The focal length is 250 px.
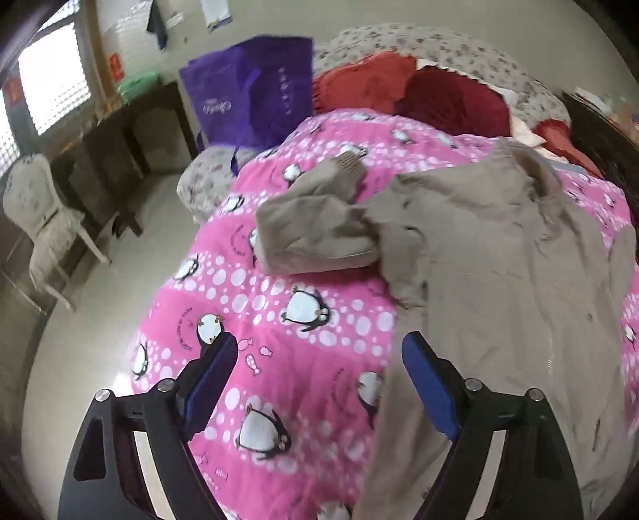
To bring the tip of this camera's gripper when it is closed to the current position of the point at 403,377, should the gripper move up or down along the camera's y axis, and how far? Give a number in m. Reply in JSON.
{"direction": "down", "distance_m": 0.067}

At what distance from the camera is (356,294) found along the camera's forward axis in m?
0.284

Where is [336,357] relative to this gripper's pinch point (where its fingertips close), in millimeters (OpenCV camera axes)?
(18, 59, 114)

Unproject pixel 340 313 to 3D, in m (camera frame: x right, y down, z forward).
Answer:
(0.023, 0.051, 0.271)

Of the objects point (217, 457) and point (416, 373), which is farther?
point (217, 457)

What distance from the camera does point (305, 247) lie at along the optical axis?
9.67 inches

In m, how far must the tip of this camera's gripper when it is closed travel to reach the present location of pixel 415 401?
0.131

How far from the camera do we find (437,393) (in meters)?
0.073

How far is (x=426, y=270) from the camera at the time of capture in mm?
264

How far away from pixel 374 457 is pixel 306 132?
1.840ft

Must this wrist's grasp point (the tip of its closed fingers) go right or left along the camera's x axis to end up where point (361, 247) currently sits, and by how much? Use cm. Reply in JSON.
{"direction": "right", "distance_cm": 4.3}

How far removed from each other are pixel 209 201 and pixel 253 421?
1.961 ft

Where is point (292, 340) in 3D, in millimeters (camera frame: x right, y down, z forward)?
(-29, 76, 253)

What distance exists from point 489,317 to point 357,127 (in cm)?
42.1

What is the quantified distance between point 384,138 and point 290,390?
0.434 metres

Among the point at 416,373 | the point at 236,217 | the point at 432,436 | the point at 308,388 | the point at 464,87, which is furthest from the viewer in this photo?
the point at 464,87

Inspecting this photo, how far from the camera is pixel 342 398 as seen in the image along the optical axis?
8.60 inches

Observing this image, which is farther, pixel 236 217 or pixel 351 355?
pixel 236 217

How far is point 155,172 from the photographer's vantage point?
1944mm

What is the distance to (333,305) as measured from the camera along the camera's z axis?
0.277 meters

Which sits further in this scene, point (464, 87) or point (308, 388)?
point (464, 87)

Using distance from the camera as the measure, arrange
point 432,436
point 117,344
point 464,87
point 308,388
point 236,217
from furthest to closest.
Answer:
point 117,344, point 464,87, point 236,217, point 308,388, point 432,436

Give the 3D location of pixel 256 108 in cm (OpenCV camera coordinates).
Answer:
(-15.8, -39.9, 50.5)

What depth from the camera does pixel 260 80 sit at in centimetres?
45.2

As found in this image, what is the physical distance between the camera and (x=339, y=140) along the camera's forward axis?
42.6 centimetres

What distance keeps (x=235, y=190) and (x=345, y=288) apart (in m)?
0.298

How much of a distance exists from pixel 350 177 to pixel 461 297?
0.192 metres
